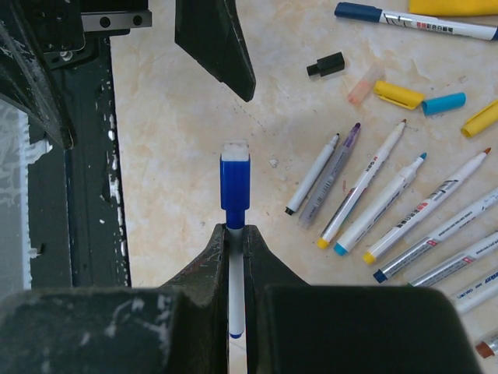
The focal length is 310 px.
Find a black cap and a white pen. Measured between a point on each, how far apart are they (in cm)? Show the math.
Black cap: pixel (331, 64), depth: about 27.8 cm
White pen: pixel (454, 182), depth: about 24.2 cm
Difference in the image plane: about 14.1 cm
Depth difference = 27.8 - 24.2 = 3.6 cm
Distance = sqrt(difference in the image plane^2 + depth difference^2) = sqrt(14.1^2 + 3.6^2) = 14.6 cm
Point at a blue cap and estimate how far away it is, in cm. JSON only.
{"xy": [452, 101], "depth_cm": 25.0}
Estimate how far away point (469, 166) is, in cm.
24.3
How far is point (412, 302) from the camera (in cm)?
3.3
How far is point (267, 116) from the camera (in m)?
0.298
